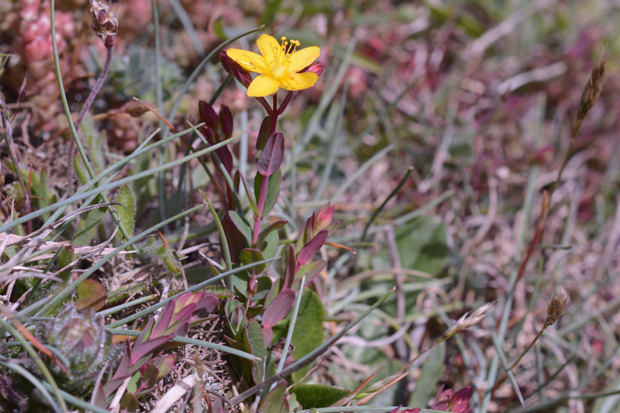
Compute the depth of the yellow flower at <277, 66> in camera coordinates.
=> About 84 mm.
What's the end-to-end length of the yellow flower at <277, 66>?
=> About 14 mm.
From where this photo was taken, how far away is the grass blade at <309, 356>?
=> About 78 mm.
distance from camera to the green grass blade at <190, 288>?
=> About 82 mm.
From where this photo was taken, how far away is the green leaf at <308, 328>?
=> About 98 mm.
